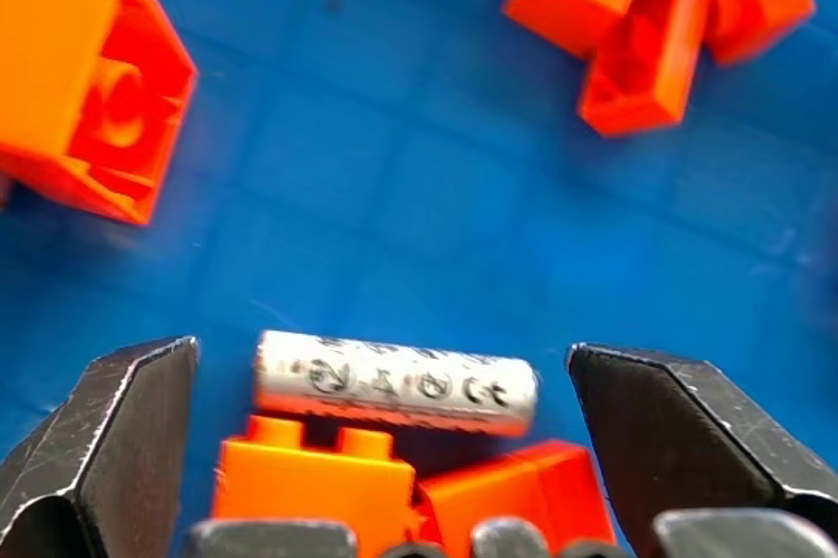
Query: To pick up the batteries, how wide is it across? Answer in a sentence.
Result: I'd put it at 0.6 inches.
Query: How long is the batteries at its longest point? Answer in a sentence.
Result: It measures roughly 1.9 inches.
